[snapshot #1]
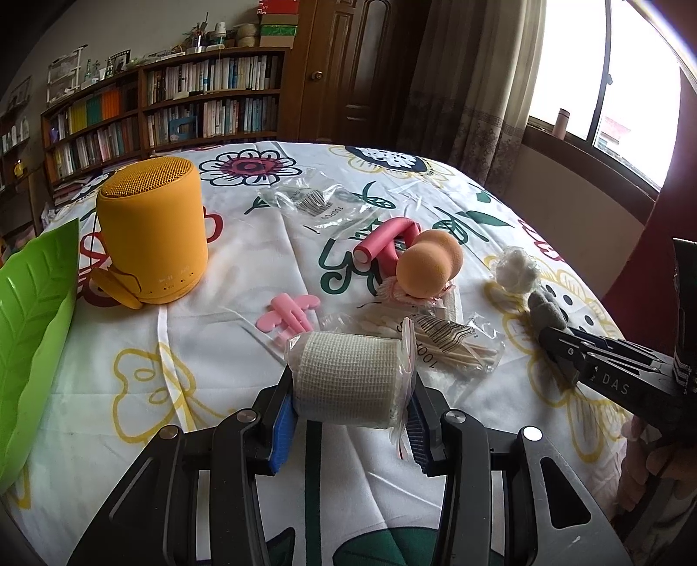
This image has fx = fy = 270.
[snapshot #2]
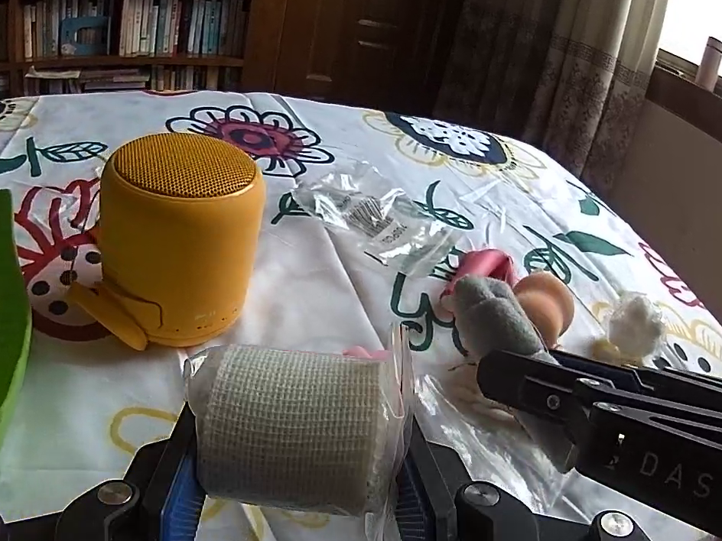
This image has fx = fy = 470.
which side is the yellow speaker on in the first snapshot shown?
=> Left
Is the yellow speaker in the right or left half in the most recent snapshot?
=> Left
